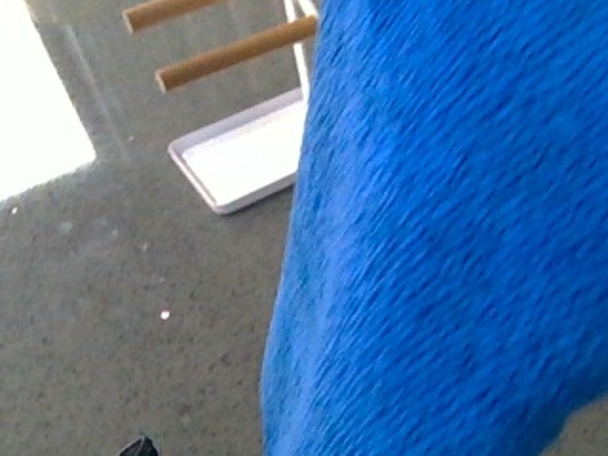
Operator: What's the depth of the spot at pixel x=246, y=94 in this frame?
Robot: 74.3 cm
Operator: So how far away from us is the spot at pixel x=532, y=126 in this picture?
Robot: 7.7 cm
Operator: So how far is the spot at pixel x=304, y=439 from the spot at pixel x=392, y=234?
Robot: 3.3 cm
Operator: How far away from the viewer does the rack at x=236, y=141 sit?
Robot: 67.5 cm
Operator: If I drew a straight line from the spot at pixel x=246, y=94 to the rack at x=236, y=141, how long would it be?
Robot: 8.5 cm
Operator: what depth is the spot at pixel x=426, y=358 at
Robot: 8.2 cm
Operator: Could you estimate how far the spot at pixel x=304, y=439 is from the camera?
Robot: 10.1 cm
